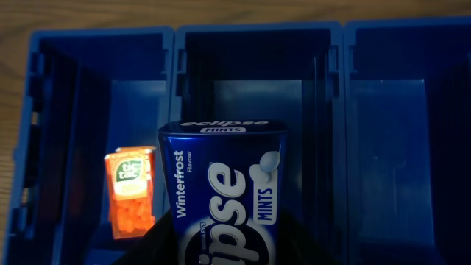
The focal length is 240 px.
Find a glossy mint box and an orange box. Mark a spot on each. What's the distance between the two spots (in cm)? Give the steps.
Glossy mint box: at (224, 192), depth ≈ 6.7 cm
Orange box: at (132, 195), depth ≈ 17.3 cm
Gap in the image plane ≈ 7.5 cm
Depth gap = 17.3 − 6.7 = 10.6 cm
Total distance = √(gap in the image plane² + depth gap²) = √(7.5² + 10.6²) = 13.0 cm
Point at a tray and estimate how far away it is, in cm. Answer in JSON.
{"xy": [257, 31], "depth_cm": 14.5}
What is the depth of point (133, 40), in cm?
16.0
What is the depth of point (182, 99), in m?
0.14
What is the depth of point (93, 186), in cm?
19.9
